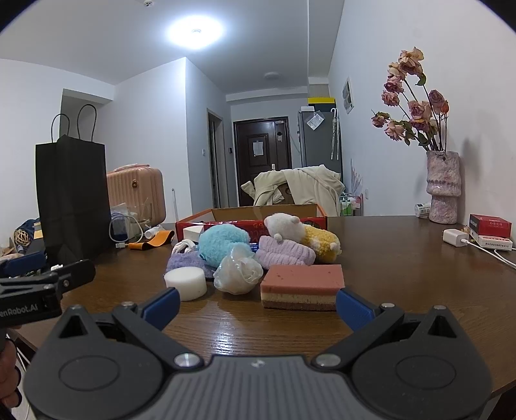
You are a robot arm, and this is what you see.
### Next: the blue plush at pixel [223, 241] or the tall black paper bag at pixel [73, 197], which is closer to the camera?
blue plush

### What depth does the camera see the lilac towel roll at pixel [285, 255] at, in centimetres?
35.5

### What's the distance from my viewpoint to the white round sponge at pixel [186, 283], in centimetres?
30.7

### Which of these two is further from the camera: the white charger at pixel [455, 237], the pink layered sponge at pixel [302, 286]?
white charger

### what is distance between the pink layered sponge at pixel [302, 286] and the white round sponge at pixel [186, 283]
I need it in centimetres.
15.1

